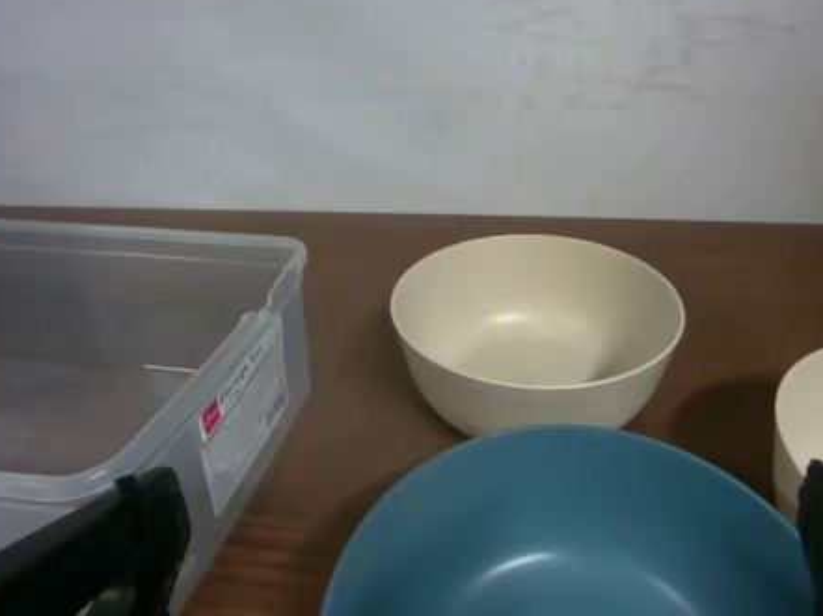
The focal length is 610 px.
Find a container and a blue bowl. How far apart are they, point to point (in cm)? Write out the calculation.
Container: at (116, 334), depth ~ 38.9 cm
Blue bowl: at (563, 520), depth ~ 26.4 cm
Difference across the image ~ 28.0 cm
Depth difference = 38.9 - 26.4 = 12.5 cm
Distance = sqrt(difference across the image**2 + depth difference**2) = sqrt(28.0**2 + 12.5**2) = 30.7 cm
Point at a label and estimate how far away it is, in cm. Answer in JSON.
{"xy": [241, 417], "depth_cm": 28.0}
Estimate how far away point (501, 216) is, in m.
0.635
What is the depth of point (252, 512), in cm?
30.2
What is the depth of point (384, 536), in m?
0.223
